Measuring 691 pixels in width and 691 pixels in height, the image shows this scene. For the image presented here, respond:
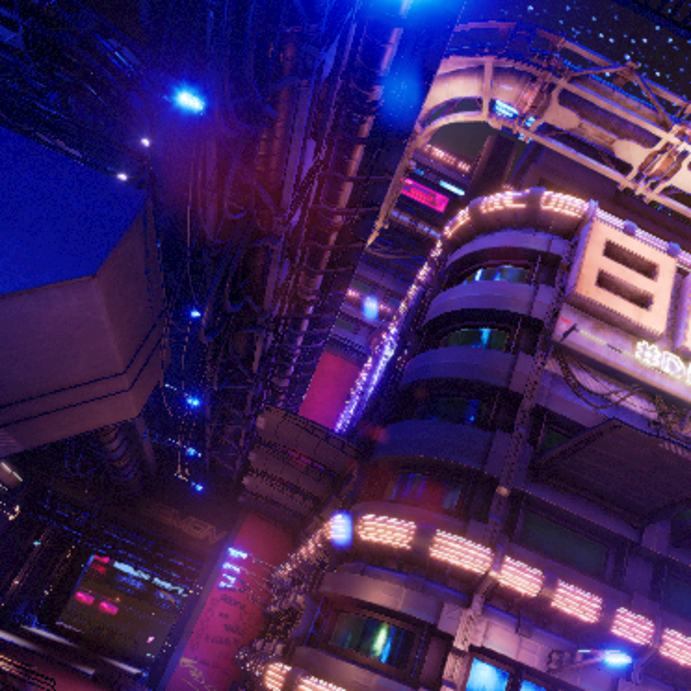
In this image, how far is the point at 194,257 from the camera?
2811 centimetres

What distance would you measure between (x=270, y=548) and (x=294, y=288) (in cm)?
2109

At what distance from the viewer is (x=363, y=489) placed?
20.5 metres

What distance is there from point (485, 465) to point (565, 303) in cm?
626

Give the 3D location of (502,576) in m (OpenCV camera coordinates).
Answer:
(4.27, 6.31, 15.49)

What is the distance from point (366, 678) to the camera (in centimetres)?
1480

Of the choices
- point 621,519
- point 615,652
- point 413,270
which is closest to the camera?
point 615,652

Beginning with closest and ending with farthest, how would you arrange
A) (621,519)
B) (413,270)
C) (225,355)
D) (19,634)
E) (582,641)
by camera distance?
(582,641) < (621,519) < (225,355) < (19,634) < (413,270)

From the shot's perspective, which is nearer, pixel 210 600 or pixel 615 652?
pixel 615 652

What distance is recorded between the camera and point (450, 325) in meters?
22.4

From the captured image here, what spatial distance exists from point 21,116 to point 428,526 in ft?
98.6

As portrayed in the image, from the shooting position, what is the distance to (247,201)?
1525 cm

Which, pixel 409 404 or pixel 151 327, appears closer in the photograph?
pixel 151 327

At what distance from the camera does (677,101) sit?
68.9 ft

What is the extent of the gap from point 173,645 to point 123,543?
9.21m

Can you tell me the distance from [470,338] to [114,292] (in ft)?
39.3

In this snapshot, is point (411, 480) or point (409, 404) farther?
point (409, 404)

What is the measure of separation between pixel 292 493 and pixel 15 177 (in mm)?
20794

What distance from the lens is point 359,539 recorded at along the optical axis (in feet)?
56.3

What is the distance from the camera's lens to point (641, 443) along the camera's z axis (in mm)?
14749

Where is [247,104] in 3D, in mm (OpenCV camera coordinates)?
(-1915, -4691, 12353)

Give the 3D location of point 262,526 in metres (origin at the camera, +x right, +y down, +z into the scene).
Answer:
(-5.43, 12.06, 38.37)

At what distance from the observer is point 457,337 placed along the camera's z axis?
21.9m
